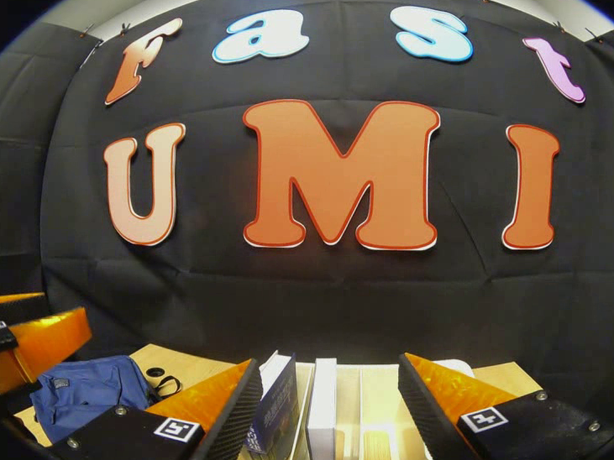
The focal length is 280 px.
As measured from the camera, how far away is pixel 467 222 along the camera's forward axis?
18.00 inches

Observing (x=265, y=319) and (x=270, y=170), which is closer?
(x=270, y=170)

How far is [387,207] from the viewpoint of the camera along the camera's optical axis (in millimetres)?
468

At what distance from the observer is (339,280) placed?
0.515m

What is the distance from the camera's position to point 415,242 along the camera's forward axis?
1.548 feet

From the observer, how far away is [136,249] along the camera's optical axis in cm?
58.1

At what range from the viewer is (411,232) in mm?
470

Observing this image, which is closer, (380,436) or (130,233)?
(380,436)

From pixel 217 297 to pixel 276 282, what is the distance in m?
0.154

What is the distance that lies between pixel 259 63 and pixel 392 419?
0.879m

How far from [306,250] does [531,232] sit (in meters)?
0.497

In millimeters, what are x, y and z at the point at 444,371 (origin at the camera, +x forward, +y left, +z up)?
(104, -69, -80)

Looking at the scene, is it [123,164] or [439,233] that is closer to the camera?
[439,233]

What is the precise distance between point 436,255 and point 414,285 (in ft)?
0.269

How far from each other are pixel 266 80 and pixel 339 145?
0.238 m

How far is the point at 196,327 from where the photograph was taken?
61.8cm

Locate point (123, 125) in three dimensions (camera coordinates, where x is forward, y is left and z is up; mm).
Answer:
(537, 487, 320)

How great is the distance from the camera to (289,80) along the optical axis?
0.478m

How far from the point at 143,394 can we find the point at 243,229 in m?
0.433

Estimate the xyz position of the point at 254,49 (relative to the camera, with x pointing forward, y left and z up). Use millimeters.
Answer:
(490, 128, 485)

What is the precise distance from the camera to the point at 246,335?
1.940ft
